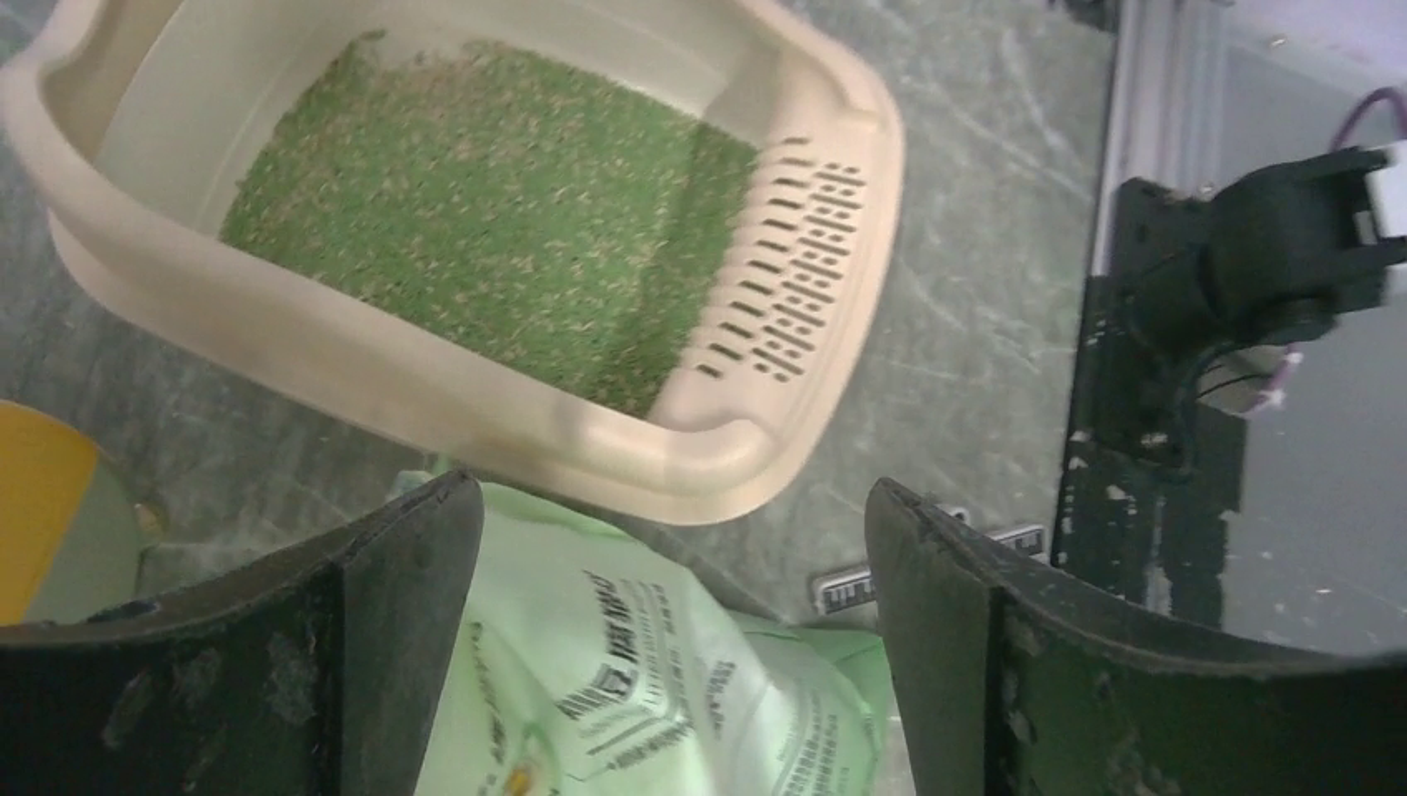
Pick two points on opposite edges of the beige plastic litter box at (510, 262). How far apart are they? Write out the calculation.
Actual span: about 36.4 cm
Edges: (65, 262), (886, 262)
Span in pixels = 886 - 65 = 821 px
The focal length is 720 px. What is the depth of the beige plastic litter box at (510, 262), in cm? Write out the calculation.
Depth = focal length * actual span / span in pixels = 720 * 36.4 / 821 = 31.9 cm
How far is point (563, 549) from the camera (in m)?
0.232
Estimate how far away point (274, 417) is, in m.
0.376
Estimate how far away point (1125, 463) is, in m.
0.457
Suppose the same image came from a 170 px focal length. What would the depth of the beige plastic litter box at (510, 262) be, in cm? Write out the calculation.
Depth = focal length * actual span / span in pixels = 170 * 36.4 / 821 = 7.5 cm
